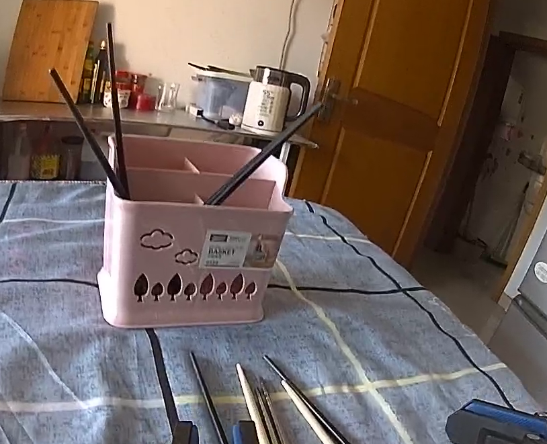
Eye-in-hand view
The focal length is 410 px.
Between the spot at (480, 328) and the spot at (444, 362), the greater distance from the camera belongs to the spot at (480, 328).
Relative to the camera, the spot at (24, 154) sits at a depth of 137.0 cm.
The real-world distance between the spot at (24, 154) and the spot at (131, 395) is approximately 145.9 cm.
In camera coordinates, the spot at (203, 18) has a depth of 158.9 cm.
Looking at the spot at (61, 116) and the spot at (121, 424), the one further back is the spot at (61, 116).
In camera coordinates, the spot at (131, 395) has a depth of 24.6 cm.
